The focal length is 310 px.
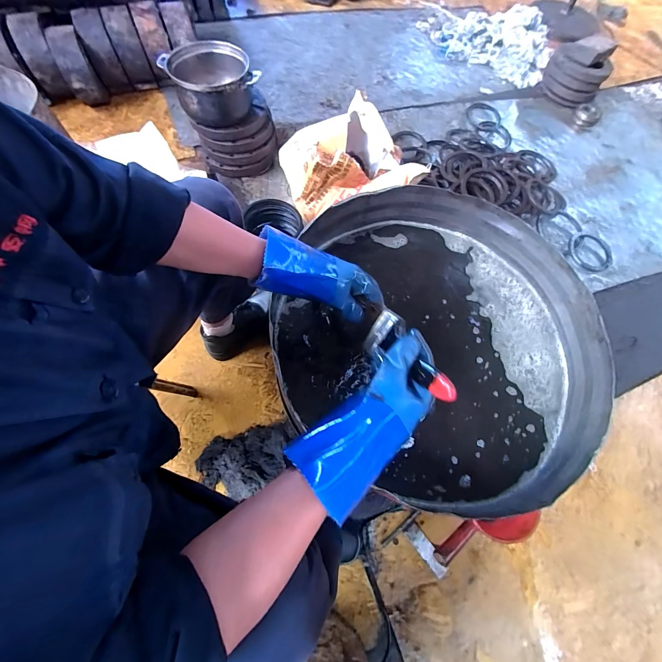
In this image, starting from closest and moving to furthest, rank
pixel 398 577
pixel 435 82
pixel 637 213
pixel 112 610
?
pixel 112 610 → pixel 398 577 → pixel 637 213 → pixel 435 82

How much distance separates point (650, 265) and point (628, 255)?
6.7 cm

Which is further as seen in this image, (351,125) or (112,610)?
(351,125)

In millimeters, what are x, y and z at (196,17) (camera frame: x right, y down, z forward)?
(-551, -1284, 1263)

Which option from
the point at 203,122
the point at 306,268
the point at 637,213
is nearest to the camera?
the point at 306,268

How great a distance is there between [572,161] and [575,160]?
0.044 feet

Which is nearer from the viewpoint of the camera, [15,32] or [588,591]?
[588,591]

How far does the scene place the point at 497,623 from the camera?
0.66 m

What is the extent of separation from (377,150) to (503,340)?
0.64 meters

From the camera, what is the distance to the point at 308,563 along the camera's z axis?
1.014 ft

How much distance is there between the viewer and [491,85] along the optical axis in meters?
1.25

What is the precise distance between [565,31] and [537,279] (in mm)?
1549

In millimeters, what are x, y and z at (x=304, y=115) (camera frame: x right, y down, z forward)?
(-95, -778, 1116)

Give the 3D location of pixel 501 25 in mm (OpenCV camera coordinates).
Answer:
(699, -1253, 1268)

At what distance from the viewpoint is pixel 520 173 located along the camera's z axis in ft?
3.45

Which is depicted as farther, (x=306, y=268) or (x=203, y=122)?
(x=203, y=122)

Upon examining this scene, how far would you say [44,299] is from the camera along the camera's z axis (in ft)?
0.81

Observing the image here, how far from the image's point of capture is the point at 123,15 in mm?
940

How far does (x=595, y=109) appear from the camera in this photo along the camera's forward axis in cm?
115.3

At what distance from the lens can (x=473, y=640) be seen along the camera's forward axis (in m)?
0.64

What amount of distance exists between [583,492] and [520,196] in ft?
2.77

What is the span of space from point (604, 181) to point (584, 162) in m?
0.10

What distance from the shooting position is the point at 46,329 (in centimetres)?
24.2
